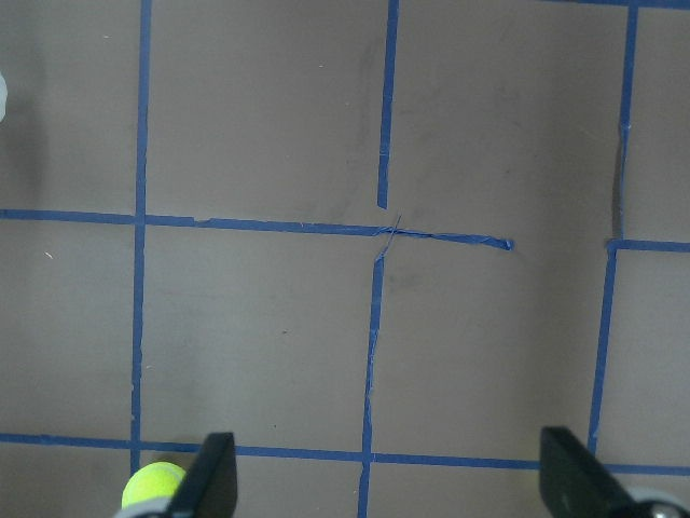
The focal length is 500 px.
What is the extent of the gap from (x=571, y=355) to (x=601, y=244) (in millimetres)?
117

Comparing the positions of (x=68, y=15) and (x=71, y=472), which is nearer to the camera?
(x=68, y=15)

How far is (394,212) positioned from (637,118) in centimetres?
25.9

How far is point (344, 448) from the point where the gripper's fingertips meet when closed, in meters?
0.39

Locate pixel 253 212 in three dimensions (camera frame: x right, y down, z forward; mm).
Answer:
(-93, -49, 504)

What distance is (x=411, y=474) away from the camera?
526mm

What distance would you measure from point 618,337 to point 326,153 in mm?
353

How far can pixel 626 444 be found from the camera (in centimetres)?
52.3

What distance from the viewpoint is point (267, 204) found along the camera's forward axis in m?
0.50

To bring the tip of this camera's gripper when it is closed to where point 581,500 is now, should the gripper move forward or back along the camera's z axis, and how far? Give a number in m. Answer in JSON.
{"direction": "back", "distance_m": 0.042}

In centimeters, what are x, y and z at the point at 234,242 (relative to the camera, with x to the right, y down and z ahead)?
(-11.3, -1.9, 50.6)

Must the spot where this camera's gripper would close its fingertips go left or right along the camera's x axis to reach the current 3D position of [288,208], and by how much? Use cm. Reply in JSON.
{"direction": "left", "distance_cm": 7.1}

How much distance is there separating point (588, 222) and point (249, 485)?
44.2cm

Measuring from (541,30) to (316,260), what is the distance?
0.32m

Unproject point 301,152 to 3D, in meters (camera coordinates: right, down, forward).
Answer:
(-0.045, -0.108, 0.499)

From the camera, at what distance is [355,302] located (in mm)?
511

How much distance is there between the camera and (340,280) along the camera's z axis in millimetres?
510

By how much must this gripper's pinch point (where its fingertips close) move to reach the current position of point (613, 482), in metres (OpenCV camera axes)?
(0.049, -0.007, -0.047)

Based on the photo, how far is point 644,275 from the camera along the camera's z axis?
0.51 meters

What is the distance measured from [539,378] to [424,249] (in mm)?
180

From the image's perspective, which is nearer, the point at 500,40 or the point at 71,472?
the point at 500,40

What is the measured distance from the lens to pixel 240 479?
526 millimetres

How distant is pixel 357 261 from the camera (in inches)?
20.00

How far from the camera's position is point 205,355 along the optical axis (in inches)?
20.31
